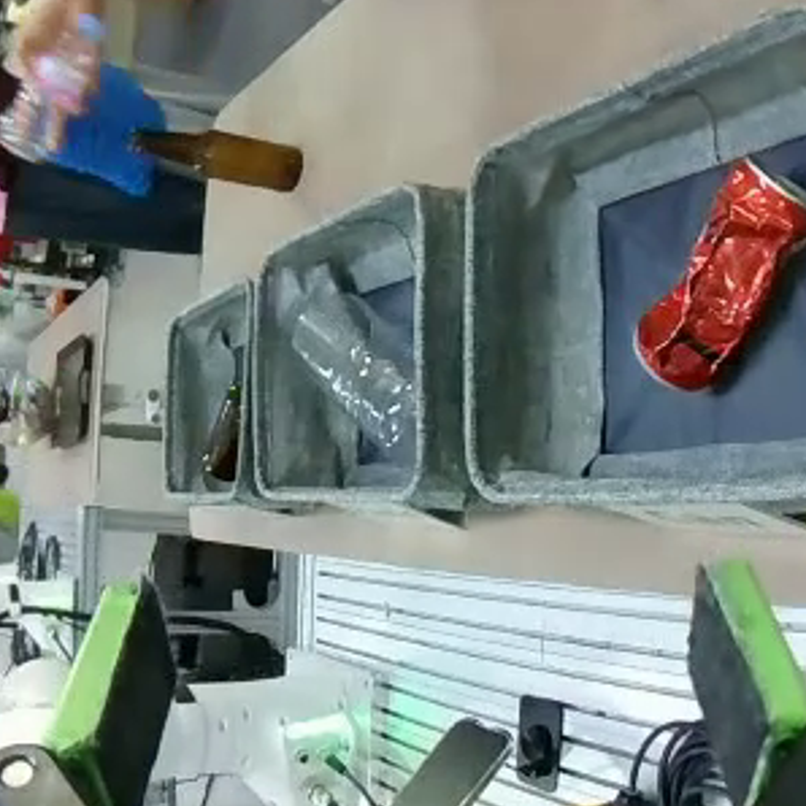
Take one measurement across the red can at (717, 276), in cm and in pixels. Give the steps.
Physical span ≈ 4.5 cm
Edges: (689, 259), (763, 304)
Apparent span = √((763 − 689)² + (304 − 259)²) = 87 px
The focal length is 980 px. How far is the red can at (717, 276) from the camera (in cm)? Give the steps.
Distance from the camera = focal length × physical span ÷ apparent span = 980 × 4.5 ÷ 87 = 50.7 cm
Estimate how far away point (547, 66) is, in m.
0.707
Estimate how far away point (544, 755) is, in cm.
81.3
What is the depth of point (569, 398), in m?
0.613
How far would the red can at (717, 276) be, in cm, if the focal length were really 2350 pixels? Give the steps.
Distance from the camera = focal length × physical span ÷ apparent span = 2350 × 4.5 ÷ 87 = 121.6 cm
